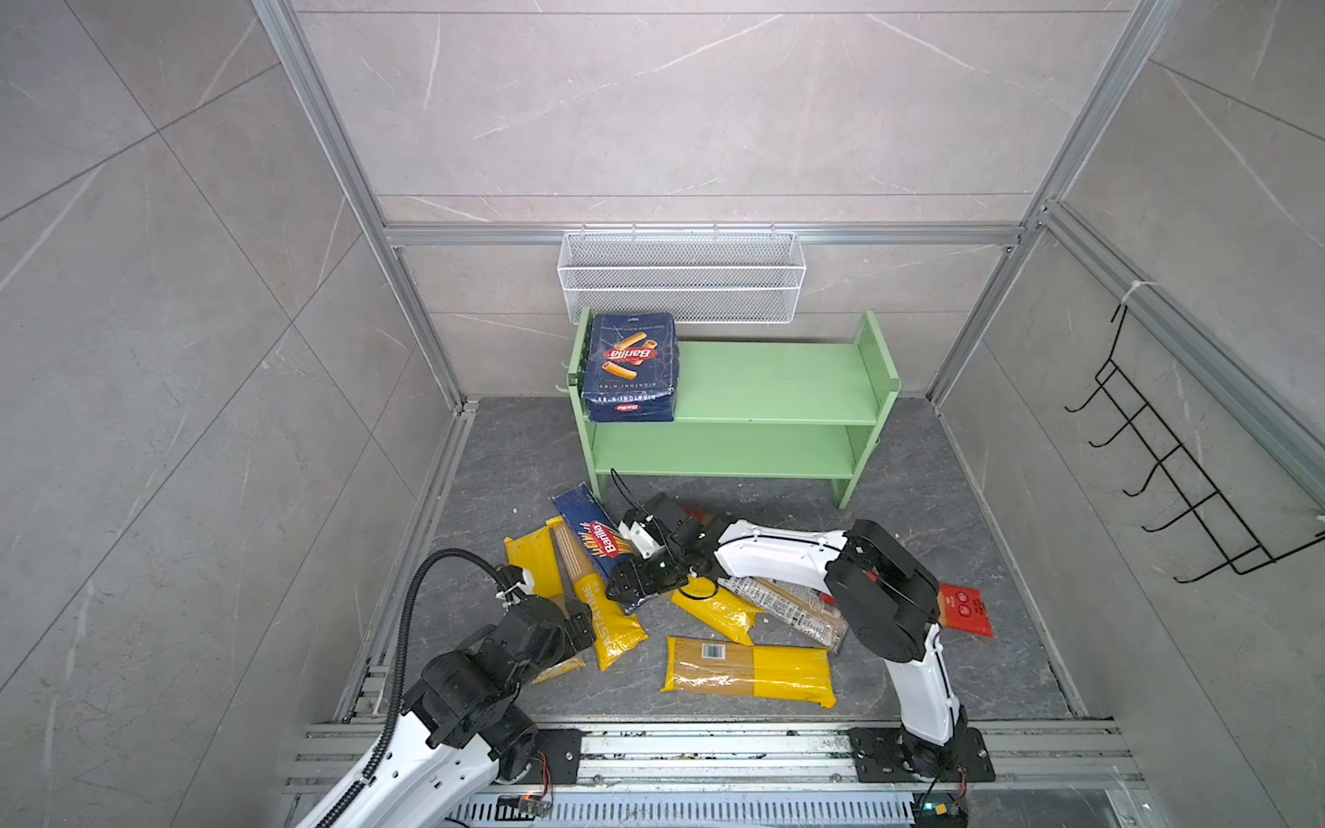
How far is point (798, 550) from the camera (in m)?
0.578
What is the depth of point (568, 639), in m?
0.677
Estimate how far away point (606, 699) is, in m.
0.807
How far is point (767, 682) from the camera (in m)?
0.795
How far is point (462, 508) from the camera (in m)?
1.036
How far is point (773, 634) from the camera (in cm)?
87.0
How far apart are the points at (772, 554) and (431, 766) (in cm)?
41.6
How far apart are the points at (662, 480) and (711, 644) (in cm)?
35.7
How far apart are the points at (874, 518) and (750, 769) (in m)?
0.523
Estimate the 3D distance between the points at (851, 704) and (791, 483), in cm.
42.7
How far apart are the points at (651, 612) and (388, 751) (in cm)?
47.4
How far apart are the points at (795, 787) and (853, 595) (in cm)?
41.2
